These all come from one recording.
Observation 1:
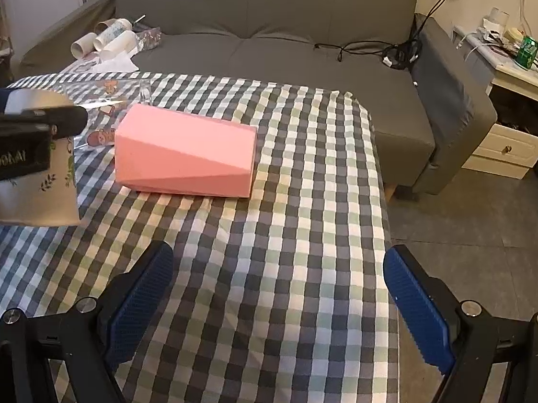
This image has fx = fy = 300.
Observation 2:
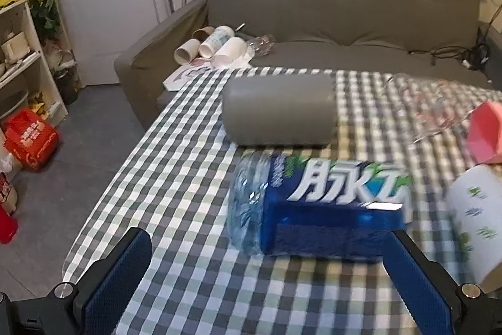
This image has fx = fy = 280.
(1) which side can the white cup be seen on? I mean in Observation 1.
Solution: Left
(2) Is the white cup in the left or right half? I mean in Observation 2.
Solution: Right
